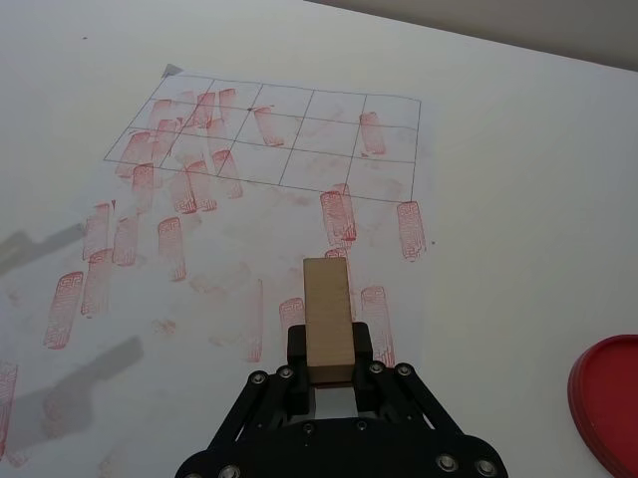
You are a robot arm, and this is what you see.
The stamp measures 1.9 centimeters across.
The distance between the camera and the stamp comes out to 16.2 centimeters.
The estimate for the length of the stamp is 5.2 centimeters.
